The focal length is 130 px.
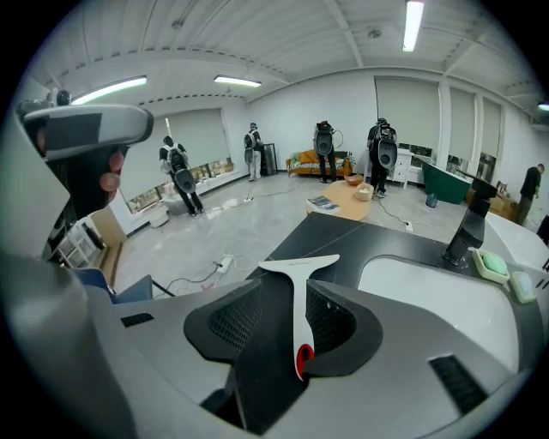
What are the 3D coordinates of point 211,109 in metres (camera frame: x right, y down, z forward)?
(-2.112, -3.351, 2.981)

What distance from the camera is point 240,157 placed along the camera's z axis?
4.157 metres

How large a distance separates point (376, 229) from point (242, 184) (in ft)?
12.489

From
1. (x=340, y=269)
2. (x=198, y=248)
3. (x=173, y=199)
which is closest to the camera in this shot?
(x=340, y=269)

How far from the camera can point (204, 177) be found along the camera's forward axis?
3598 mm

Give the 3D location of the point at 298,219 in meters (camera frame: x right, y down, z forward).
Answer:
(0.251, 0.018, 1.739)

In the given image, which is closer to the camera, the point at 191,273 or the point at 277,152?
the point at 191,273

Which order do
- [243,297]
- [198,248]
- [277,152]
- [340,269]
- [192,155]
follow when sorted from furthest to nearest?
[277,152] > [192,155] > [198,248] > [340,269] > [243,297]

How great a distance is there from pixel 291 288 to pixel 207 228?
2046 millimetres

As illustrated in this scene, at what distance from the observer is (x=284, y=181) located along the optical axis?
3.324m

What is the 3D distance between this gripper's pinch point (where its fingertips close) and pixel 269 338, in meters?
0.116

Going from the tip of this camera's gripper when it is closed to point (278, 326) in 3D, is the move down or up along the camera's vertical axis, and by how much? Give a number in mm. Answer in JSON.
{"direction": "down", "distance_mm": 100}

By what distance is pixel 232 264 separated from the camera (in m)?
1.220

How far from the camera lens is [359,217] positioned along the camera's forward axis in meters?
0.834

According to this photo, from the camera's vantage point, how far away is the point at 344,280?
0.200 m

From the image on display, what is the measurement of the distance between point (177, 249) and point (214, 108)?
4.141 metres

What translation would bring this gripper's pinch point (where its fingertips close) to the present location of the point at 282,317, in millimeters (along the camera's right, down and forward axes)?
(10, 92, 56)

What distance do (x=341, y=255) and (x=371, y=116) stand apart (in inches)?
137.38

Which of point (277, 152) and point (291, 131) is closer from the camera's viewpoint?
point (291, 131)

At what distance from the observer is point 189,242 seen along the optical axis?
64.02 inches

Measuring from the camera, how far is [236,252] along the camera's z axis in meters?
1.364

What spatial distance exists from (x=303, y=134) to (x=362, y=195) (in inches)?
119.59

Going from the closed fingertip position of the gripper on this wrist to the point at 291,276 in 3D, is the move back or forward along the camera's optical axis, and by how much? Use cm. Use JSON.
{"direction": "forward", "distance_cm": 9.8}

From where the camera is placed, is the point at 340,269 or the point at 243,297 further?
the point at 340,269

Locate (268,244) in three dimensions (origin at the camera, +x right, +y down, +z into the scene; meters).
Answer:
(-0.137, 0.290, 1.408)

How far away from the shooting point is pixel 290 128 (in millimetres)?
3270

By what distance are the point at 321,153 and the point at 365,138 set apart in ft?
4.348
